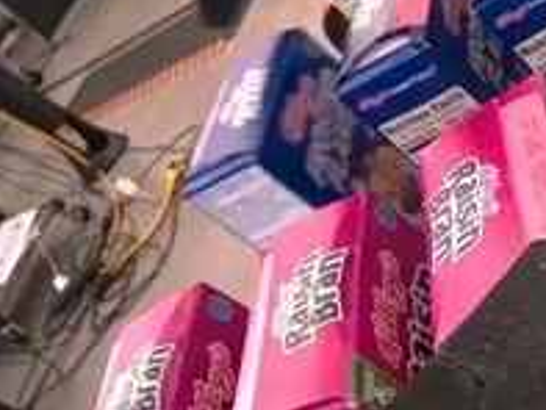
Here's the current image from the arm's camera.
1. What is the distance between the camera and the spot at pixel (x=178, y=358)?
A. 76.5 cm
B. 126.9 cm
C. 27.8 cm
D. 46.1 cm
C
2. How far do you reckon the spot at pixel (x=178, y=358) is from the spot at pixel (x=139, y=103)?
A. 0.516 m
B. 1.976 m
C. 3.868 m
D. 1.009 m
C
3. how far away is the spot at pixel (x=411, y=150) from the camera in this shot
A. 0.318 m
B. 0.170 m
A
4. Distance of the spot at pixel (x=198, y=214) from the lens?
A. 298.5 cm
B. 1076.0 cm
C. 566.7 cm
A
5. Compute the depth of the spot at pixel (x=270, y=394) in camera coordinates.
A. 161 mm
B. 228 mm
B
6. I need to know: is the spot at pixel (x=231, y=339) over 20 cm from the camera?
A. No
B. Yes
B
